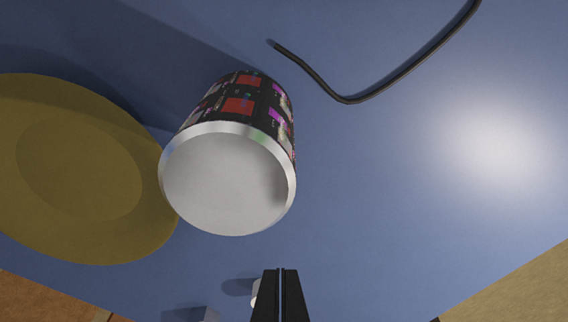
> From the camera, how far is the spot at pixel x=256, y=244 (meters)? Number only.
0.330
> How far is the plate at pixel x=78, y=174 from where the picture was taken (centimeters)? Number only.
28.2
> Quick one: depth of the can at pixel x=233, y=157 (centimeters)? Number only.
15.0
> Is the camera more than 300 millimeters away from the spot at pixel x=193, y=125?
No
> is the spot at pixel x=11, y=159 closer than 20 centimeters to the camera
No
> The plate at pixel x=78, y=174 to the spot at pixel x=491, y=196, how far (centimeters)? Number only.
39.6
